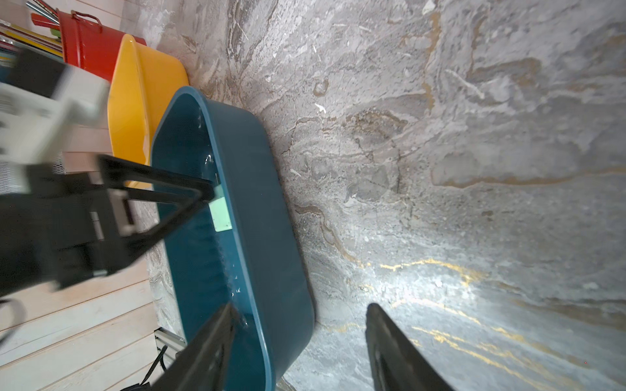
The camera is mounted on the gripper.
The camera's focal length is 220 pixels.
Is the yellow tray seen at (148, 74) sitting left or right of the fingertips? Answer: Left
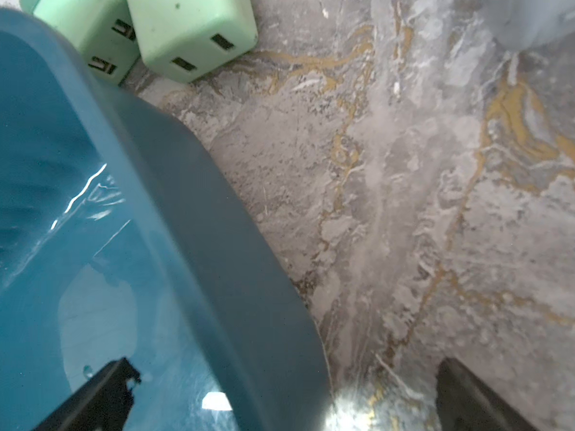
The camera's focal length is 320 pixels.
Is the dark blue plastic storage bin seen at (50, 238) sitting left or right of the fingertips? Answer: Left
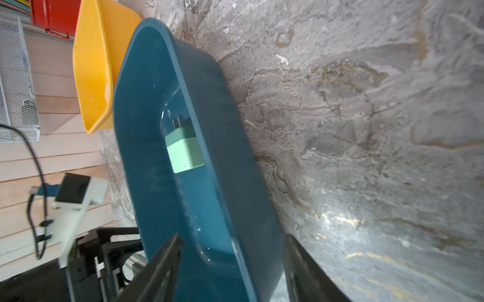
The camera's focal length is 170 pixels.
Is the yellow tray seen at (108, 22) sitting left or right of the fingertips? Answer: Left
